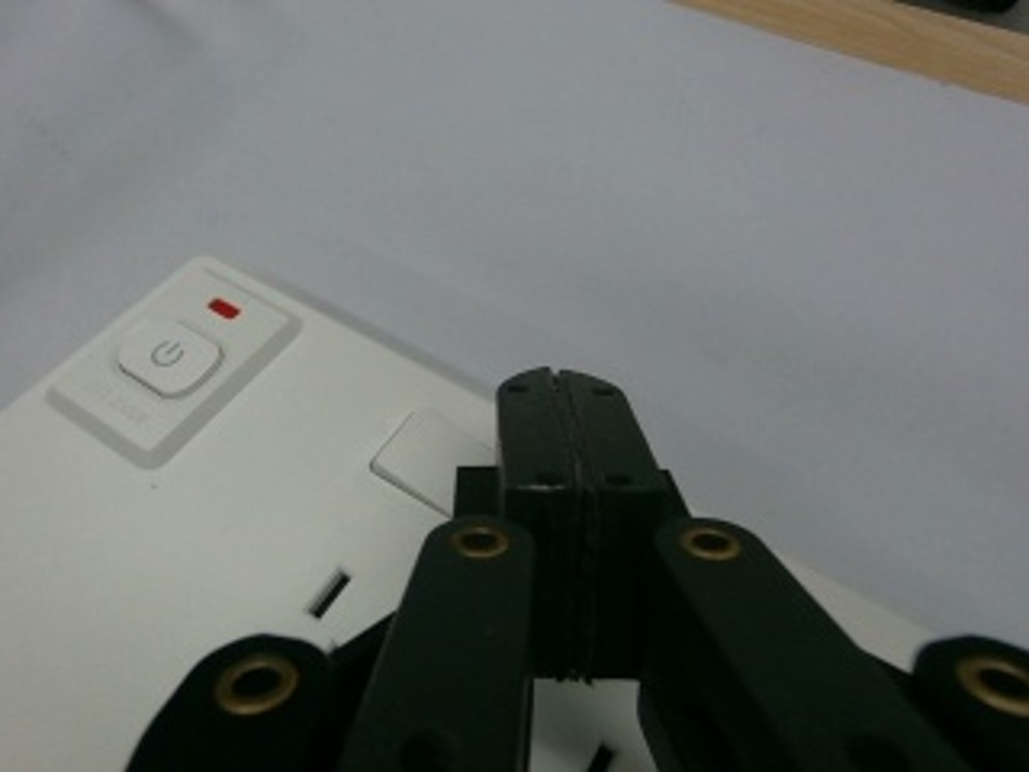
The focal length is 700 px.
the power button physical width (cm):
1.3
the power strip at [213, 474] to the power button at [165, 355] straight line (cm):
2.7
